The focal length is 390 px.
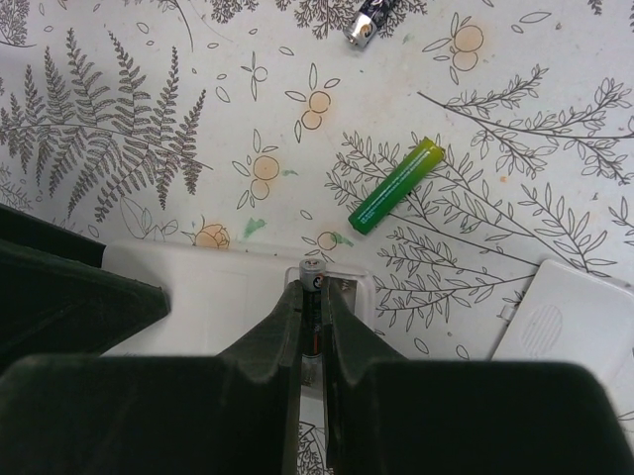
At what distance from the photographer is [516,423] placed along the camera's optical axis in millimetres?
31

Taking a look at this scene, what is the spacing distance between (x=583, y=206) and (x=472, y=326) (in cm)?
5.7

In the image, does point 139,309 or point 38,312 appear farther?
point 139,309

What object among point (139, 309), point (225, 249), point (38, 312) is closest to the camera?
point (38, 312)

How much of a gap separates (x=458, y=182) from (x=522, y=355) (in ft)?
0.22

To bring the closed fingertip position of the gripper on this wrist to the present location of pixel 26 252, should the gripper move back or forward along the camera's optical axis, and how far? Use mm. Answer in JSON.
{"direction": "back", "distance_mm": 28}

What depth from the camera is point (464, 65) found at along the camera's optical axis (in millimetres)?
143

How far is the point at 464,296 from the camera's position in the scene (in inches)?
5.83

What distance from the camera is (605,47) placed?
0.420ft

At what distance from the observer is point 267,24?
0.17 meters

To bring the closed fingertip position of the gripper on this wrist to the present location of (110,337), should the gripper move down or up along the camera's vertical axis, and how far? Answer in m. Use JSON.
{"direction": "down", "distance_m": 0.018}

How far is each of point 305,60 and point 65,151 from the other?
0.15 metres

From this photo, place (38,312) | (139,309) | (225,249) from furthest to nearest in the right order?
1. (225,249)
2. (139,309)
3. (38,312)

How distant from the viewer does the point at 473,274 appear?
147 millimetres

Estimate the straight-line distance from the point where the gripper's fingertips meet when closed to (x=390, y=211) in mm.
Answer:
44

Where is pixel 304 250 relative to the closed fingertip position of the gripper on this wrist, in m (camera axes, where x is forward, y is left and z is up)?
(0.020, 0.004, 0.015)

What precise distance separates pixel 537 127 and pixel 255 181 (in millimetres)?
114

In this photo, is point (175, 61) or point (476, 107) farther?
point (175, 61)

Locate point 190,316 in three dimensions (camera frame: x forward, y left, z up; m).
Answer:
(0.170, 0.055, -0.033)

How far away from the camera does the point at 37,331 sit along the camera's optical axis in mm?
129

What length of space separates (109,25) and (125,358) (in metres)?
0.22

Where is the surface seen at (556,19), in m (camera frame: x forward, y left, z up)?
(0.132, -0.082, 0.077)

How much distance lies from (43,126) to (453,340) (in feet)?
0.80

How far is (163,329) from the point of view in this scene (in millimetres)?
175

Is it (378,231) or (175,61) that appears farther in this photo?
(175,61)

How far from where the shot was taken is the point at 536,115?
13.6cm

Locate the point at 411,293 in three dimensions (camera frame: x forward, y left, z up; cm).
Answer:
(15.5, -3.7, -2.1)
